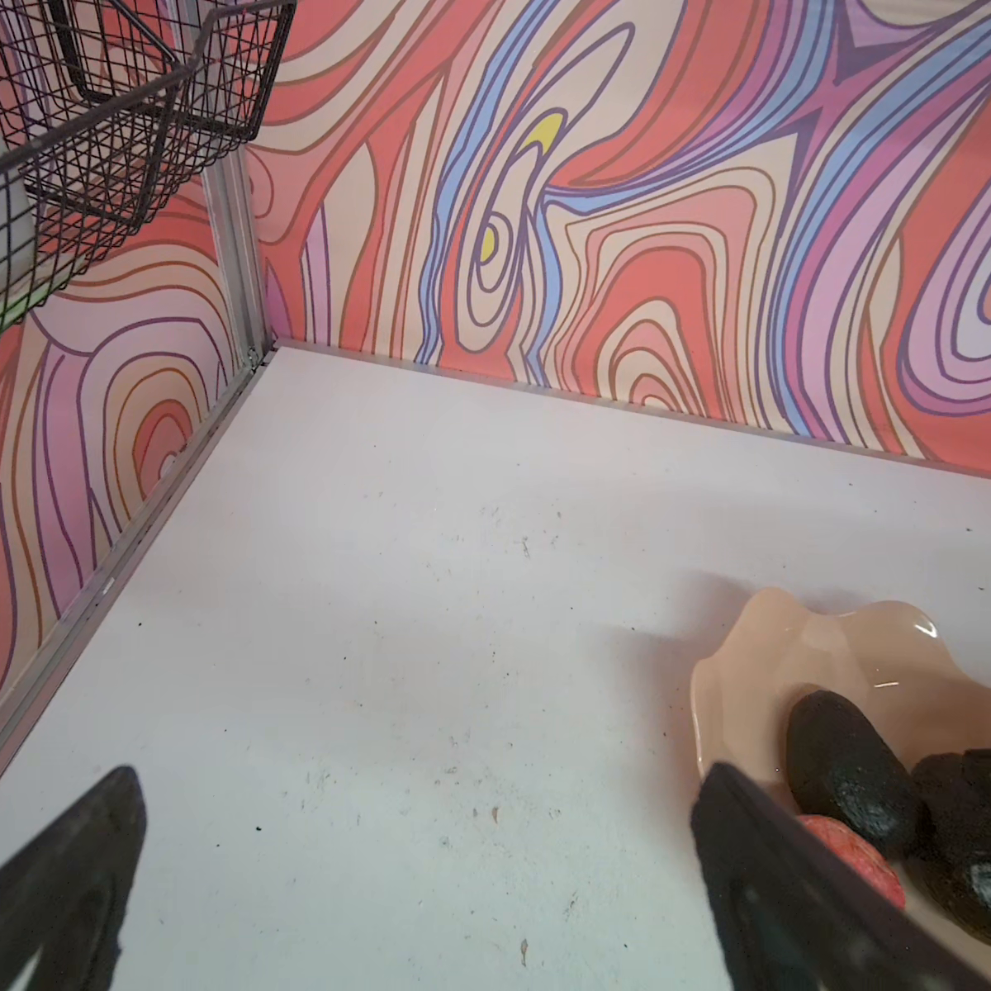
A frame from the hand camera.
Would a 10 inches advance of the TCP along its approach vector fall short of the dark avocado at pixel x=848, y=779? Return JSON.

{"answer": false}

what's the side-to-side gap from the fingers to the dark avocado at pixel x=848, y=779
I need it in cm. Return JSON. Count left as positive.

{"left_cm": -25.7}

